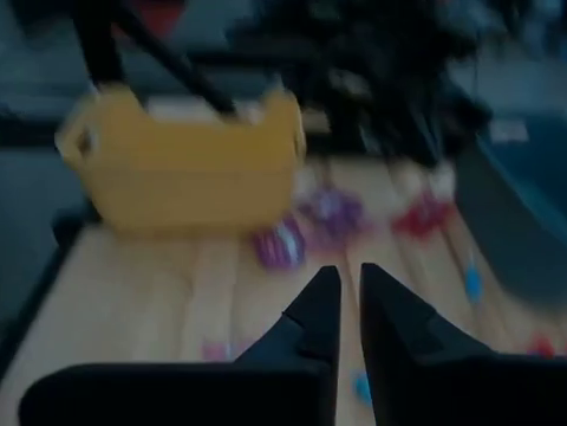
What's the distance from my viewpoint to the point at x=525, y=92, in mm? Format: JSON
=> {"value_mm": 3016}
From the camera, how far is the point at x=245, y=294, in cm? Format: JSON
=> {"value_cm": 43}
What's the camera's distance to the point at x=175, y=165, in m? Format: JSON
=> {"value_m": 0.41}
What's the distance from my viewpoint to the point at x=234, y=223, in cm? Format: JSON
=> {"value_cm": 48}
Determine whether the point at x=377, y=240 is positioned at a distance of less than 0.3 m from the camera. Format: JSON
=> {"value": false}
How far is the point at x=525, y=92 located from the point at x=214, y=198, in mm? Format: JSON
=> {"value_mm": 3430}
